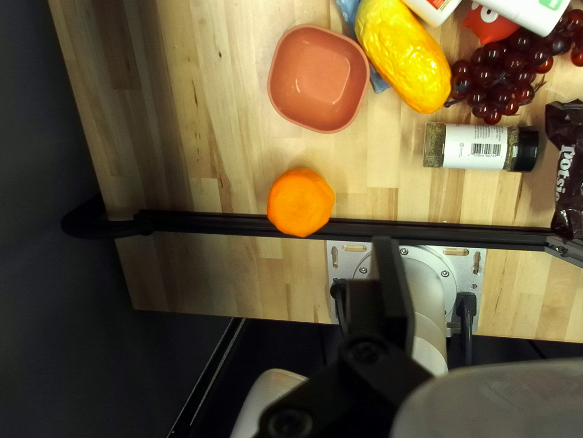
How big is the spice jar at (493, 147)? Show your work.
True size ≈ 10.6 cm
Opposite edges: (424, 144), (537, 150)
Size in the image = sqrt((537 - 424)^2 + (150 - 144)^2) = 113 px
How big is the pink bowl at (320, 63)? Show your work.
True size ≈ 9.5 cm
Opposite edges: (301, 126), (334, 32)
Size in the image = sqrt((334 - 301)^2 + (126 - 32)^2) = 100 px
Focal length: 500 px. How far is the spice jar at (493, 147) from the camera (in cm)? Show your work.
Depth = focal length * true size / size in the image = 500 * 10.6 / 113 = 46.9 cm
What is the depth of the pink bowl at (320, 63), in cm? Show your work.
Depth = focal length * true size / size in the image = 500 * 9.5 / 100 = 47.5 cm
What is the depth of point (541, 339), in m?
0.632
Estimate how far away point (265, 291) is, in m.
0.656
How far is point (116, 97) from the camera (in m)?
0.556
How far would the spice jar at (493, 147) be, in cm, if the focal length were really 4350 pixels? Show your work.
Depth = focal length * true size / size in the image = 4350 * 10.6 / 113 = 408.1 cm
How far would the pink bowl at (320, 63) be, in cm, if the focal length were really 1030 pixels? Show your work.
Depth = focal length * true size / size in the image = 1030 * 9.5 / 100 = 97.8 cm
